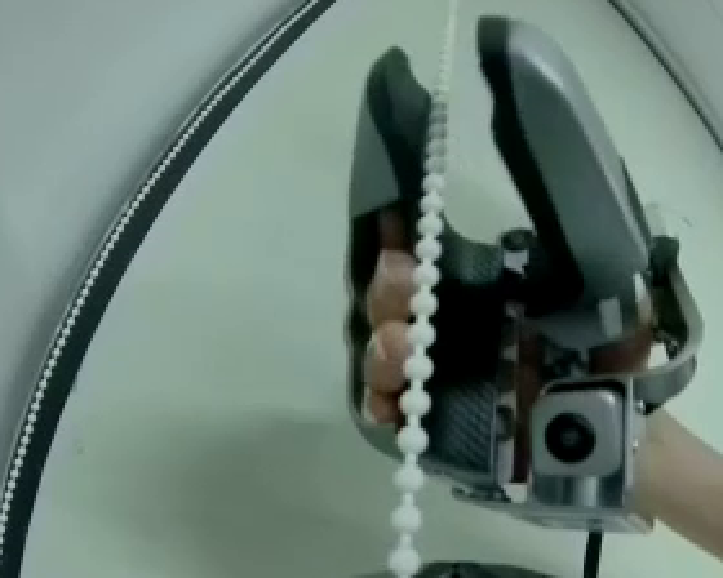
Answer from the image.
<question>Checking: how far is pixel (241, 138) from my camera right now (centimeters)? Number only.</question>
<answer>27.7</answer>
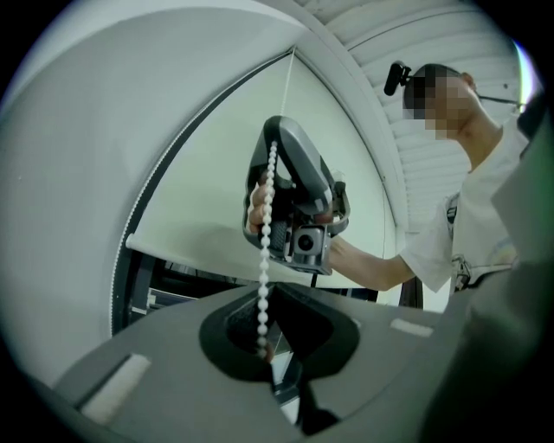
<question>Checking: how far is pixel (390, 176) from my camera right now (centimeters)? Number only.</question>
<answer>125.1</answer>
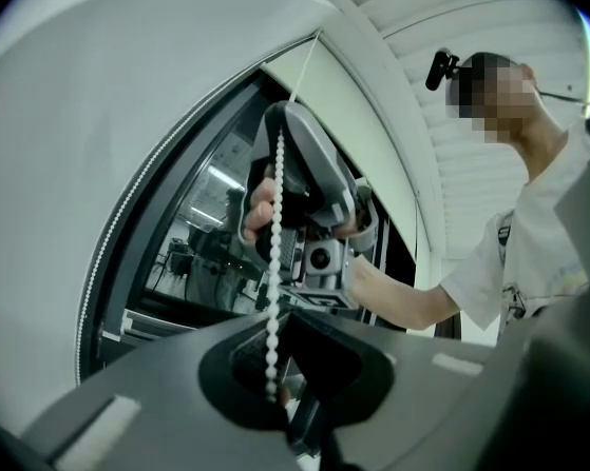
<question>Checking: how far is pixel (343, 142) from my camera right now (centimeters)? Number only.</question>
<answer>51.1</answer>
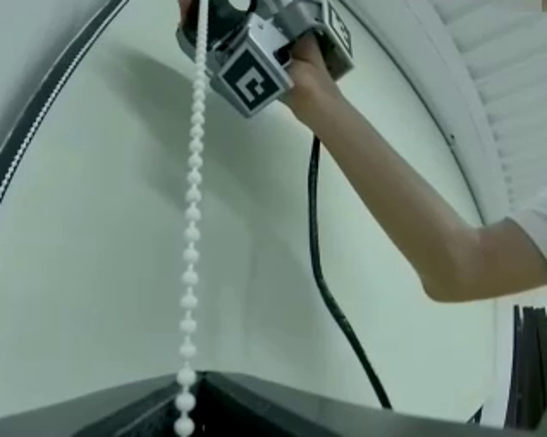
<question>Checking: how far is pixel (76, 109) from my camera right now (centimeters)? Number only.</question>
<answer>19.4</answer>
